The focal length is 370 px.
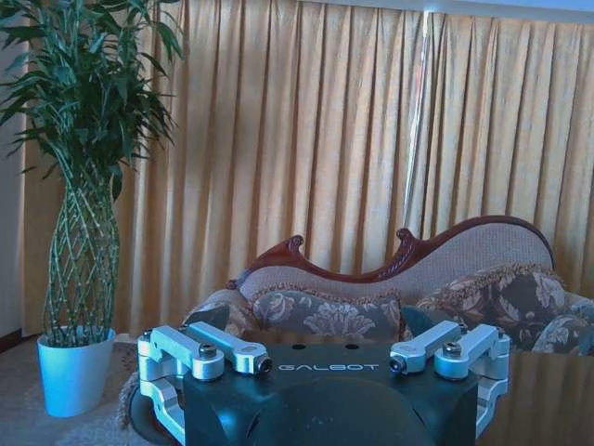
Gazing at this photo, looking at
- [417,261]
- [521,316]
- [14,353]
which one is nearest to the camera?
[521,316]

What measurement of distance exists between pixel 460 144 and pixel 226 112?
1.57m

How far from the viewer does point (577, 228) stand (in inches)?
96.26

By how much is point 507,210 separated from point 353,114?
3.958 ft

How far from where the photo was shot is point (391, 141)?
2378 mm

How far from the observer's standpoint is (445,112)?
240.8cm

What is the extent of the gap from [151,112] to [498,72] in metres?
2.20

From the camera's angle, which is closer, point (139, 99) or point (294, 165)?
point (139, 99)

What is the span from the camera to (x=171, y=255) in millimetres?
2414

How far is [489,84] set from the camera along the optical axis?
2407 mm

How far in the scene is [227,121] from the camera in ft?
7.82

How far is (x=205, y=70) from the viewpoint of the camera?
235.4 centimetres

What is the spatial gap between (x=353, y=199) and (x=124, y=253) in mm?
1542

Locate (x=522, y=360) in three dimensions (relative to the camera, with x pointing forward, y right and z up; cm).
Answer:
(66.7, 41.3, -24.3)

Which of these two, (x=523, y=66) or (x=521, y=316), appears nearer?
(x=521, y=316)

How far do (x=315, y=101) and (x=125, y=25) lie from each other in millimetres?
1145

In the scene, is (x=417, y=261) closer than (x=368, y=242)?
Yes

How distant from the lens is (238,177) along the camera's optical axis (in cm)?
241.8

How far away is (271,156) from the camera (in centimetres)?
240.4

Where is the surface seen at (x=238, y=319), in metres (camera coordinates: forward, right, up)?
(1.500, -0.243, -0.375)

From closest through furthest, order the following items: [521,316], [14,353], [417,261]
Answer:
[521,316]
[417,261]
[14,353]

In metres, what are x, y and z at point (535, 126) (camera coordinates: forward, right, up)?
(2.417, 1.582, 0.675)

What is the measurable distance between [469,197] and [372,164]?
70.1 cm
